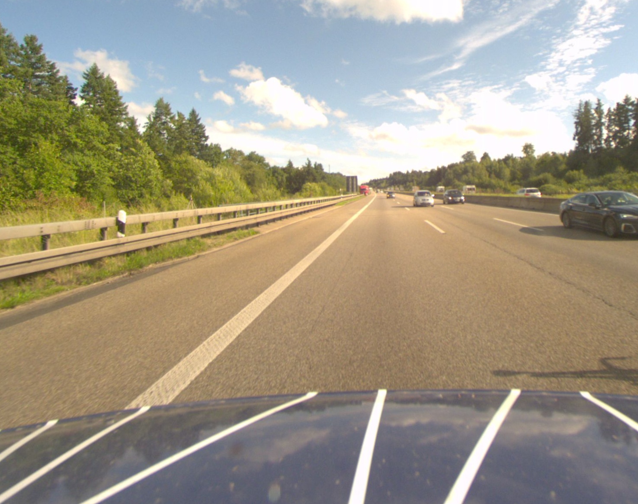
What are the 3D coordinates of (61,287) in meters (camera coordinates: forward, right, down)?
(7.68, -4.22, 0.51)

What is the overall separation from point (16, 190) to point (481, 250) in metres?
19.0

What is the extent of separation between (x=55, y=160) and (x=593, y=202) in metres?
23.2

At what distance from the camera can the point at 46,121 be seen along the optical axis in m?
43.2

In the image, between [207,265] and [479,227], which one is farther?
[479,227]

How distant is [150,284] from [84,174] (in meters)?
46.3

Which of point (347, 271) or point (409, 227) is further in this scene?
point (409, 227)

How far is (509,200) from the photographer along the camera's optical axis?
30.8 m

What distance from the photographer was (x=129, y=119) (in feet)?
262

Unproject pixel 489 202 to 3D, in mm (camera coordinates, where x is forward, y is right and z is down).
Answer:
(36053, 16829, -4744)

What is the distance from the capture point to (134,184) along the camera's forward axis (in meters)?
71.1

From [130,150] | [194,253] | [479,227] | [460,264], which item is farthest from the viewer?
[130,150]

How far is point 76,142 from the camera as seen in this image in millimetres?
48450

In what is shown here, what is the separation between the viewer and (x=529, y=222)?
16857mm

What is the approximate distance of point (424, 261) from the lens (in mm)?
9228

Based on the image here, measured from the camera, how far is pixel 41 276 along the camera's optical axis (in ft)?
23.5

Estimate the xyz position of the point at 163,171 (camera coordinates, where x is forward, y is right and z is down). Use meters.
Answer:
(74.80, -26.85, -14.77)

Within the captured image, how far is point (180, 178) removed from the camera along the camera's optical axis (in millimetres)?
82792

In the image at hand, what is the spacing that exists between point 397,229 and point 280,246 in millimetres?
5745

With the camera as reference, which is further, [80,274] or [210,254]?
[210,254]

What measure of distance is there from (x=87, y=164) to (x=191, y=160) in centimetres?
3733

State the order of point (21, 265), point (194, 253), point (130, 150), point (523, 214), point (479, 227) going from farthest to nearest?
point (130, 150) > point (523, 214) > point (479, 227) > point (194, 253) > point (21, 265)

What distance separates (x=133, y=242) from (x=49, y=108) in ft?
135
